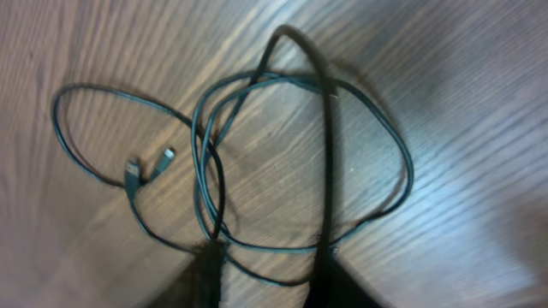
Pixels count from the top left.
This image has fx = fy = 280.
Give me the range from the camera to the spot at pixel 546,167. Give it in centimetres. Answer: 19.3 cm.
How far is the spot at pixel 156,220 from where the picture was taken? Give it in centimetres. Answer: Its depth is about 31.5 cm.
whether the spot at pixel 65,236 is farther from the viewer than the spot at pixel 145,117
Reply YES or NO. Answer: YES
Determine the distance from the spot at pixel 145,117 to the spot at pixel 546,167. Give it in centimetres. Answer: It's about 31.6 cm.
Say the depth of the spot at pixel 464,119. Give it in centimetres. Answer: Estimated at 19.2 cm.
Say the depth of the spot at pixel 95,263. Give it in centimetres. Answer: 38.8 cm or so.
